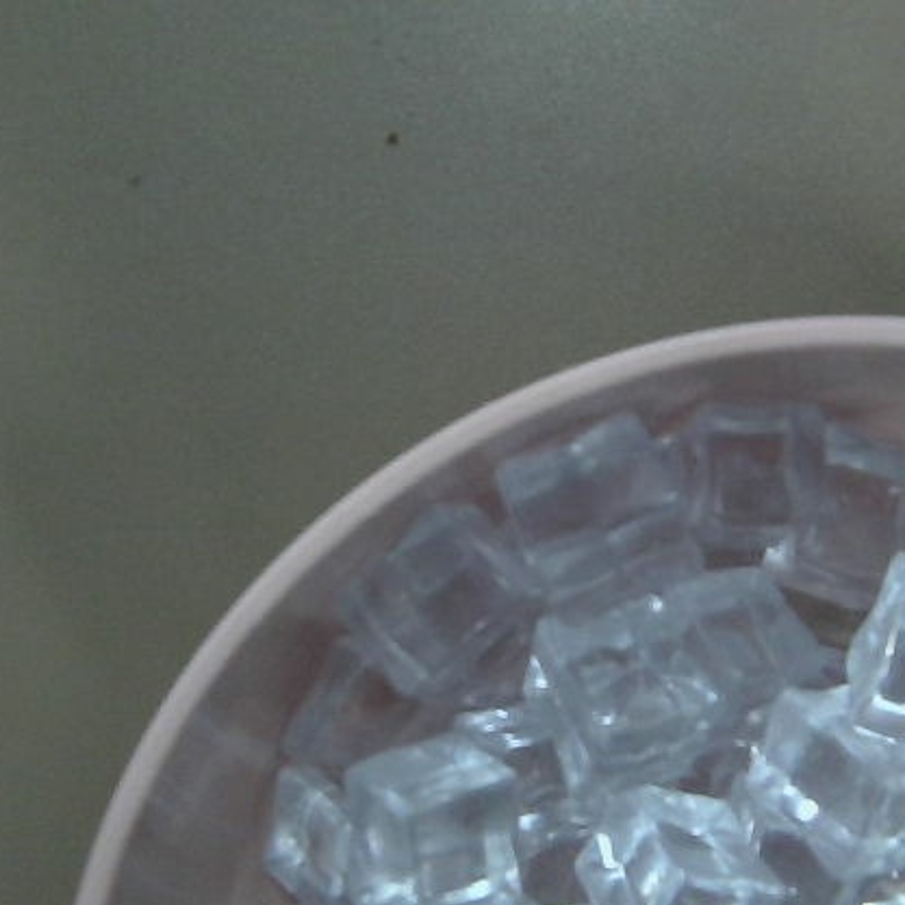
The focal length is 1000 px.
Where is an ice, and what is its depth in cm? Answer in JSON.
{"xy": [432, 804], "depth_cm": 16.3}
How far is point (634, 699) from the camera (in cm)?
16.3
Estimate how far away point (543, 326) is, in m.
0.217
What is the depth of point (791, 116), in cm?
21.5
